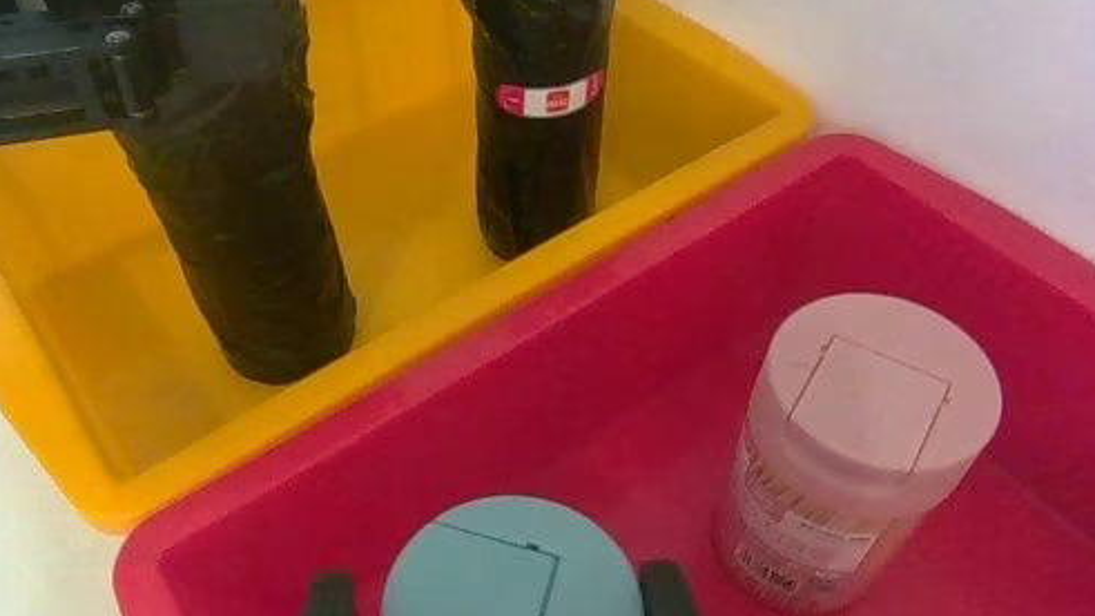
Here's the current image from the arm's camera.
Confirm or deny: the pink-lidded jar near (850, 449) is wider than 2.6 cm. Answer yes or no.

Yes.

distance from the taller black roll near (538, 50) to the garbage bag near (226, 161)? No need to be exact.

10 cm.

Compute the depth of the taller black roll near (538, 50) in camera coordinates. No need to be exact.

25 cm.

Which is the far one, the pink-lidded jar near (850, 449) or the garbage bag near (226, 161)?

The garbage bag.

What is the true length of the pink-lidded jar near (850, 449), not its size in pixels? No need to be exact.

8 cm.

